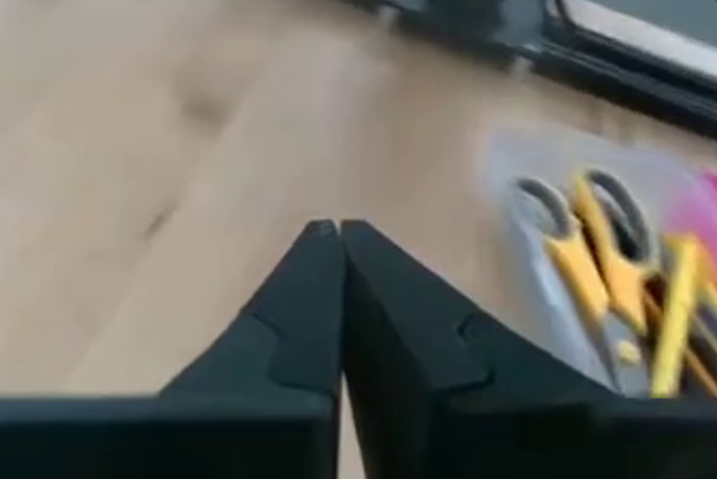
I need to line up with the scissors at (581, 241). How far sideways?
A: 0.14 metres to the right
B: 0.14 metres to the left
A: 0.14 metres to the right
In the approach direction, what's the distance between the fingertips and the scissors at (581, 241)?
A: 0.05 metres
B: 0.10 metres
C: 0.21 metres
D: 0.02 metres
C: 0.21 metres
